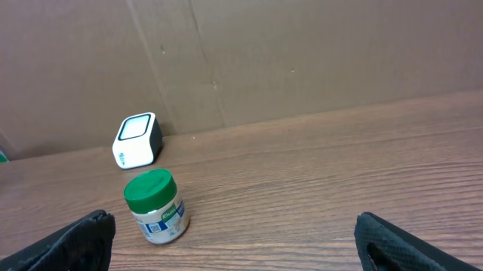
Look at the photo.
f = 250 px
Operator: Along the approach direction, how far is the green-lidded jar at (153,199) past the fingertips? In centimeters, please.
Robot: 17.0 cm
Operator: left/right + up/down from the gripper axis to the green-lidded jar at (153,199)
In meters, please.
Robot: left: 0.108 m, down: 0.128 m
